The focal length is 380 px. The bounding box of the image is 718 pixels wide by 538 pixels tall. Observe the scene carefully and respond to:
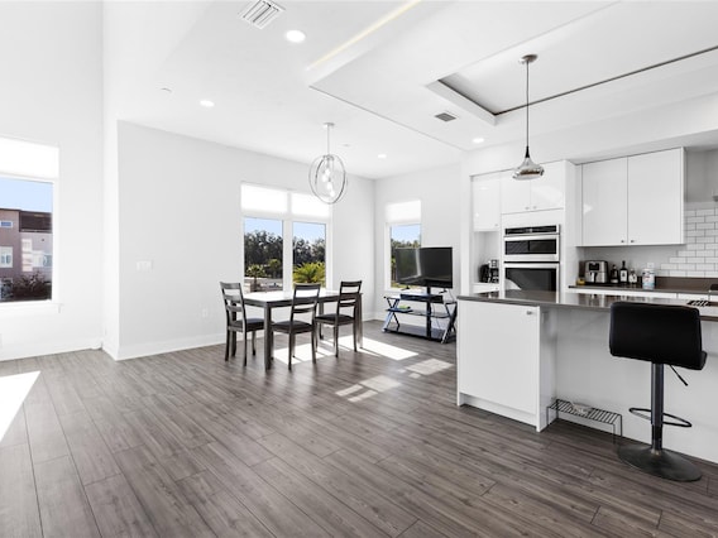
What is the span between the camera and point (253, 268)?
6162 mm

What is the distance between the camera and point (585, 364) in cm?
279

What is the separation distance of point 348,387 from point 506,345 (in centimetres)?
157

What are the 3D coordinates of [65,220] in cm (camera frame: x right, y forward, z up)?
(-386, 497, 64)

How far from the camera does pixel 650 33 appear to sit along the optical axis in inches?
107

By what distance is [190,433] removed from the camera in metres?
2.70

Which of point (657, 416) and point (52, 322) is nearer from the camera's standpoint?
point (657, 416)

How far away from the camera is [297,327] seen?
443cm

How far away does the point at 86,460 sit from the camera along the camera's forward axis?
234cm

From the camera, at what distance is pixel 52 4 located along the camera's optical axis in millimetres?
4724

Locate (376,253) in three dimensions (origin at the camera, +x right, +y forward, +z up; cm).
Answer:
(36, 796, 33)

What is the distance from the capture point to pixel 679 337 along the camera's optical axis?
2.03 m

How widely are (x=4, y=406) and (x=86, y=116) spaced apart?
12.3 feet

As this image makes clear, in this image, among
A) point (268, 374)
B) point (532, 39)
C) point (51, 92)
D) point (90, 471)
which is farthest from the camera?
point (51, 92)

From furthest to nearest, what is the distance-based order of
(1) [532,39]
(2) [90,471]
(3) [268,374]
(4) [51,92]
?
(4) [51,92] > (3) [268,374] > (1) [532,39] > (2) [90,471]

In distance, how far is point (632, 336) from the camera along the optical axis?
219 centimetres

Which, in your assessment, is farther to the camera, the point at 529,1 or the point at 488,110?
the point at 488,110

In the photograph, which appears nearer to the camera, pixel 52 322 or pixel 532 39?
pixel 532 39

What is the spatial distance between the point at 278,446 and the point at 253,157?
15.5 feet

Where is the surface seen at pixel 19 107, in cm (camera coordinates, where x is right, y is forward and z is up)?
(-412, 459, 196)

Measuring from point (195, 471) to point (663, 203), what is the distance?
4.99 m

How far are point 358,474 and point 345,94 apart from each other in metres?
3.10

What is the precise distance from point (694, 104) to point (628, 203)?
109 centimetres
